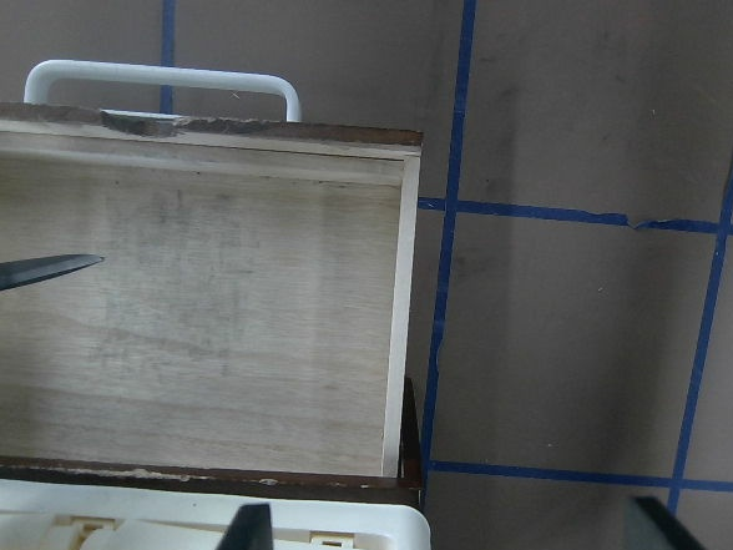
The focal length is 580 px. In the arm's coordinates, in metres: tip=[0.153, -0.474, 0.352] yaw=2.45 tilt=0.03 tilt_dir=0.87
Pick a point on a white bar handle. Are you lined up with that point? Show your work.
White bar handle: at (47, 71)
Where the gripper would land: (416, 317)
Error right in the image ~ -0.225 m
Error up in the image ~ 0.176 m
Image right, in the arm's axes = (cos(yaw), sin(yaw)) = (cos(2.45), sin(2.45)) = (-0.770, 0.638)
Image up, in the arm's axes = (-sin(yaw), cos(yaw)) = (-0.638, -0.770)
Move = error right * image right + error up * image up = -0.225 * (-0.770, 0.638) + 0.176 * (-0.638, -0.770) = (0.061, -0.279) m
Target = tip + move = (0.153, -0.474) + (0.061, -0.279) = (0.214, -0.753) m
Distance to move = sqrt(0.061**2 + (-0.279)**2) = 0.286 m
Lined up (within 0.02 m)? 0.286 >= 0.02, so no
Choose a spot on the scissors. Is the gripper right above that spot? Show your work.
Scissors: at (18, 273)
Where the gripper would land: (416, 317)
Error right in the image ~ -0.200 m
Error up in the image ~ 0.059 m
Image right, in the arm's axes = (cos(yaw), sin(yaw)) = (cos(2.45), sin(2.45)) = (-0.770, 0.638)
Image up, in the arm's axes = (-sin(yaw), cos(yaw)) = (-0.638, -0.770)
Move = error right * image right + error up * image up = -0.200 * (-0.770, 0.638) + 0.059 * (-0.638, -0.770) = (0.116, -0.173) m
Target = tip + move = (0.153, -0.474) + (0.116, -0.173) = (0.269, -0.647) m
Distance to move = sqrt(0.116**2 + (-0.173)**2) = 0.208 m
Lined up (within 0.02 m)? 0.208 >= 0.02, so no
